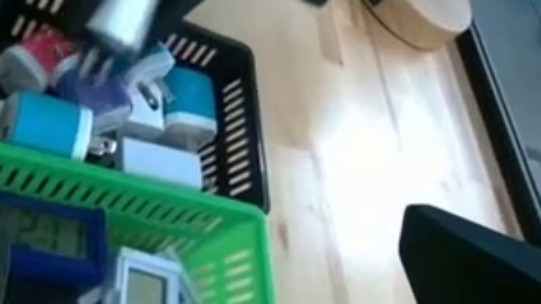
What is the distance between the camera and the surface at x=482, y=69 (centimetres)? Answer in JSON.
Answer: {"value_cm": 65.3}
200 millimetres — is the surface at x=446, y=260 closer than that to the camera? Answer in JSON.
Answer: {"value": true}
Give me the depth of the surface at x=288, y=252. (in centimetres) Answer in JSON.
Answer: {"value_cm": 39.0}
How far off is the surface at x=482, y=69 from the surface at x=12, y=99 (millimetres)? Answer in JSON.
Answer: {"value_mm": 516}
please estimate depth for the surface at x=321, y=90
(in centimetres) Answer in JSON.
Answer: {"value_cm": 49.2}
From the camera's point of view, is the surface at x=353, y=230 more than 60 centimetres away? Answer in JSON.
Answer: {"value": false}
